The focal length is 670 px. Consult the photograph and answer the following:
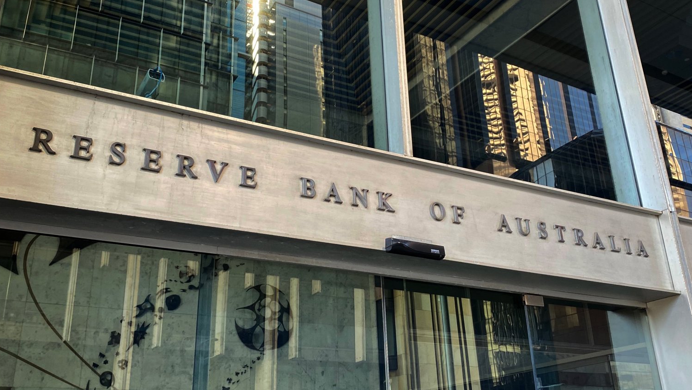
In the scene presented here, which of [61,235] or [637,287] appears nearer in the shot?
[61,235]

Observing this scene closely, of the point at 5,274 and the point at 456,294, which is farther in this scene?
the point at 456,294

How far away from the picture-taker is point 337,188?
5.64 m

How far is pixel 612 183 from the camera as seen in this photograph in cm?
764

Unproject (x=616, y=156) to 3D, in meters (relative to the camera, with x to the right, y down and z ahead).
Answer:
(3.14, -0.45, 7.84)

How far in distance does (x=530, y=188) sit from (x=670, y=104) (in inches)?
133

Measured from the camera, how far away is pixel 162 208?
4.80 m

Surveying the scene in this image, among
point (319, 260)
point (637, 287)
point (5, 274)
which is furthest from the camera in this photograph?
point (637, 287)

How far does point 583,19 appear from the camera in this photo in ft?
28.1

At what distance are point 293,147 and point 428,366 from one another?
2215mm

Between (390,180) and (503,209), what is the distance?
1269 mm

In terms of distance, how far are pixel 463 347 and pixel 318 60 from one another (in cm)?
304

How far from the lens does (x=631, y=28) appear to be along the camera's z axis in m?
8.39

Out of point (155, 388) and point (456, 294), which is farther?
point (456, 294)

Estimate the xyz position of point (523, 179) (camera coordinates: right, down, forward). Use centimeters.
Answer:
(182, -16, 692)

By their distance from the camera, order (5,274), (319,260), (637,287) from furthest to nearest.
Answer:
(637,287)
(319,260)
(5,274)

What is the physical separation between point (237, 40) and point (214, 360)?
2884 mm

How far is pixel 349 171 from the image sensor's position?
5.76m

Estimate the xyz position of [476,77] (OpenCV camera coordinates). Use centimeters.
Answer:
(147, -133, 759)

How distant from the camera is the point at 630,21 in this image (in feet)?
27.5

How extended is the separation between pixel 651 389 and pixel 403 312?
300 cm

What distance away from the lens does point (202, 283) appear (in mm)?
5156

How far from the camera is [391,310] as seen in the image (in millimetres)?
5868
